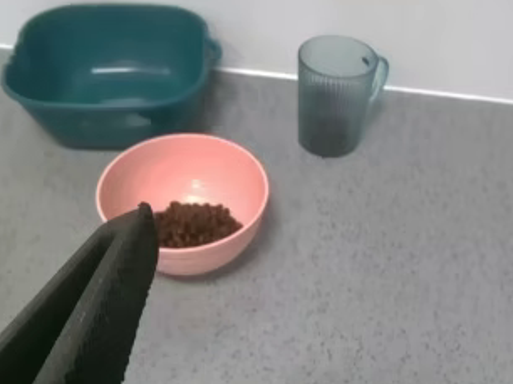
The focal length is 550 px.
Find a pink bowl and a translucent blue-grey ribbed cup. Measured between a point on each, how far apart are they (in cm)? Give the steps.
Pink bowl: at (190, 168), depth ≈ 53.4 cm
Translucent blue-grey ribbed cup: at (332, 113), depth ≈ 57.4 cm
Offset across the image ≈ 15.6 cm
Depth offset = 57.4 − 53.4 = 4.0 cm
Straight-line distance = √(offset across the image² + depth offset²) = √(15.6² + 4.0²) = 16.1 cm
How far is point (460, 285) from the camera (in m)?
0.52
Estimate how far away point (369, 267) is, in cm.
52.3
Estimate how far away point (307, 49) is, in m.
0.58
